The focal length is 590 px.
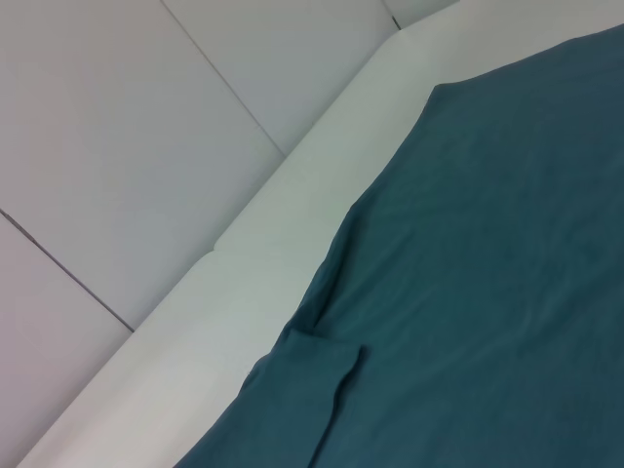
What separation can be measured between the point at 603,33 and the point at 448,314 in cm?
36.3

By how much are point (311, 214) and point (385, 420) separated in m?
0.385

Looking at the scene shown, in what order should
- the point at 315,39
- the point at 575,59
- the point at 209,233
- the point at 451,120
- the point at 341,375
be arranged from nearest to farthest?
the point at 341,375 → the point at 575,59 → the point at 451,120 → the point at 209,233 → the point at 315,39

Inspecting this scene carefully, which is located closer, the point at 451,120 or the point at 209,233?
the point at 451,120

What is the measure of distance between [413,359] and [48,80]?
638mm

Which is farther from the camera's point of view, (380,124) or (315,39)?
(315,39)

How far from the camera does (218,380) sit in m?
0.580

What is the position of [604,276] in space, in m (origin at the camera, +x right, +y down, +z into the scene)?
(0.174, 0.024, 0.362)

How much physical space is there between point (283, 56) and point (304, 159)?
20.7cm

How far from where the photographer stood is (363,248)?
0.583 meters

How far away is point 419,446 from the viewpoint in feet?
1.169

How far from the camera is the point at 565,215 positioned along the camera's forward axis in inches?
16.82

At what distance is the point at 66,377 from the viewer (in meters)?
0.805

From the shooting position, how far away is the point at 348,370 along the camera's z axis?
1.471ft

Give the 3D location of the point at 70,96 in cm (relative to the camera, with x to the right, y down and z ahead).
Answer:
(-33.4, -19.0, 80.7)

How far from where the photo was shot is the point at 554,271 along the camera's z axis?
392 mm

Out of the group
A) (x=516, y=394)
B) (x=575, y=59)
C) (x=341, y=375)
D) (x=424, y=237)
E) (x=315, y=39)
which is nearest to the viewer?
(x=516, y=394)

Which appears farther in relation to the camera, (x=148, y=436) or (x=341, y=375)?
(x=148, y=436)

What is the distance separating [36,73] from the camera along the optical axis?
78.2 cm

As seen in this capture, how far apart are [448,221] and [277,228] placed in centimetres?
30.8

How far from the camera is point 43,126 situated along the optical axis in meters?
0.787

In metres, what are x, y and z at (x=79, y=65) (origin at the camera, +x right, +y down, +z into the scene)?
(-0.325, -0.233, 0.814)

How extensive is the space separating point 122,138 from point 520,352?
26.20 inches
